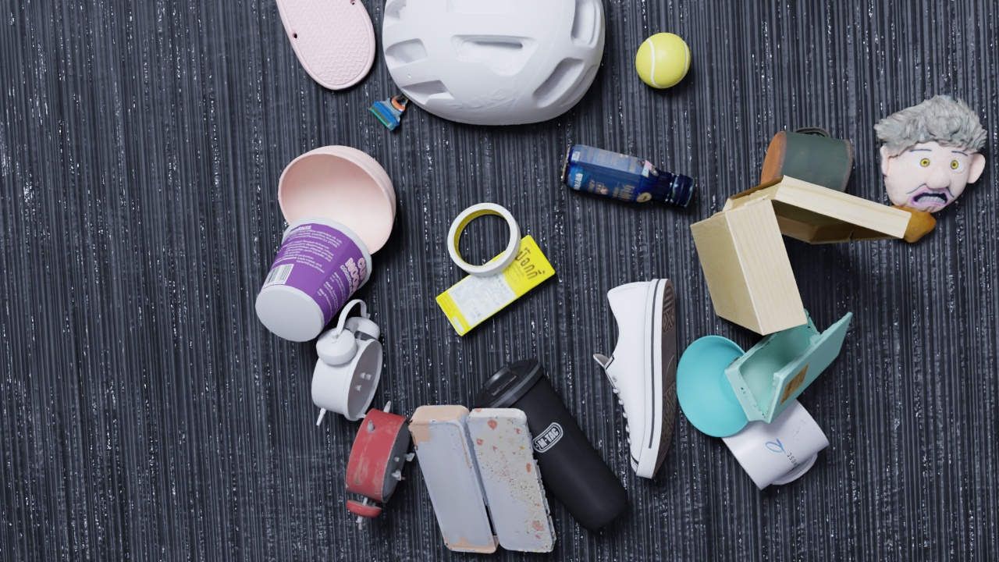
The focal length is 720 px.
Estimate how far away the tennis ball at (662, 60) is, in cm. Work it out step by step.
Edge pixels: (662, 32), (662, 89)
Real size parallel to the image plane ≈ 6.9 cm
Apparent size = 89 - 32 = 57 px
Depth = focal length × real size / apparent size = 720 × 6.9 / 57 = 87.2 cm
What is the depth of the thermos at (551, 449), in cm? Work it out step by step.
Edge pixels: (497, 371), (621, 513)
Real size parallel to the image plane ≈ 23.6 cm
Apparent size = √((621 - 497)² + (513 - 371)²) = 189 px
Depth = focal length × real size / apparent size = 720 × 23.6 / 189 = 89.9 cm
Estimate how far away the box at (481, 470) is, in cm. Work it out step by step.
Edge pixels: (417, 408), (551, 551)
Real size parallel to the image plane ≈ 24.1 cm
Apparent size = √((551 - 417)² + (551 - 408)²) = 196 px
Depth = focal length × real size / apparent size = 720 × 24.1 / 196 = 88.5 cm
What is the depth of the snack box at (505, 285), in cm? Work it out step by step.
Edge pixels: (446, 317), (542, 252)
Real size parallel to the image plane ≈ 15.1 cm
Apparent size = √((542 - 446)² + (317 - 252)²) = 116 px
Depth = focal length × real size / apparent size = 720 × 15.1 / 116 = 93.7 cm
